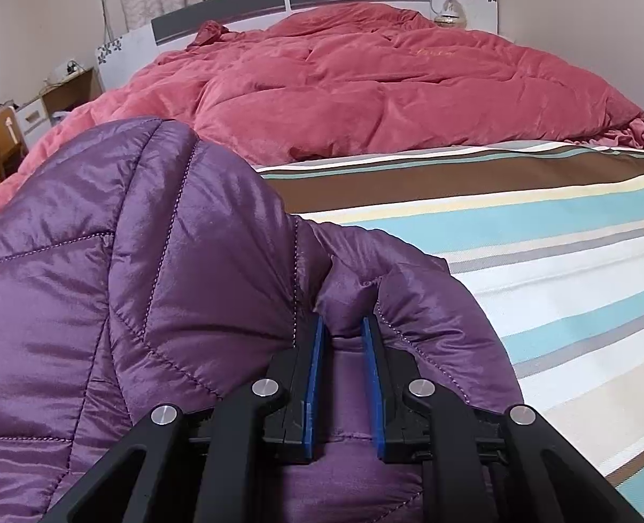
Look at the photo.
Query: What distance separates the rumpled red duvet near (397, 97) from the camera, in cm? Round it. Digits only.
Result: 48
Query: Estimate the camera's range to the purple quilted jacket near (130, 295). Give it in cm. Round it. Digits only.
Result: 9
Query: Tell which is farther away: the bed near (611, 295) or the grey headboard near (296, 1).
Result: grey headboard
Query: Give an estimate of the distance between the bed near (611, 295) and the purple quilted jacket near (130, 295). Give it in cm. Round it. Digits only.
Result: 24
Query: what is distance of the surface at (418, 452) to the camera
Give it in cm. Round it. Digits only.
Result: 6
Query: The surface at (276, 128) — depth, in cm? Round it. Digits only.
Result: 41
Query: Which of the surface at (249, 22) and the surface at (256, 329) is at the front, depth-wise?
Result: surface at (256, 329)
